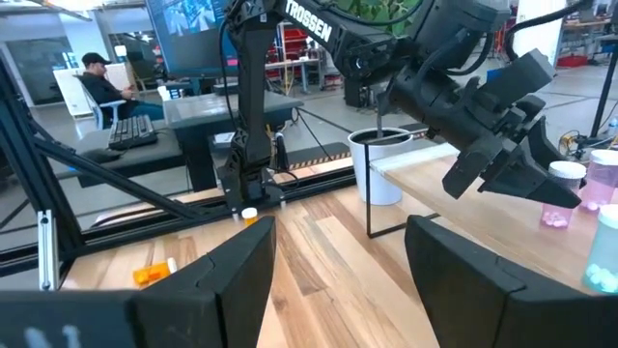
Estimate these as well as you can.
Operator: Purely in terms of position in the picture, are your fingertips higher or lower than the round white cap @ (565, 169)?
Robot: lower
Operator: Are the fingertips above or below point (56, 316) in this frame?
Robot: above
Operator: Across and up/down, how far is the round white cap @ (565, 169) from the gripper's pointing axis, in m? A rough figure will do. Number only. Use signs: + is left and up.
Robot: (-0.23, -0.04)
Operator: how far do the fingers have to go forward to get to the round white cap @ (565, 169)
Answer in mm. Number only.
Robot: 182
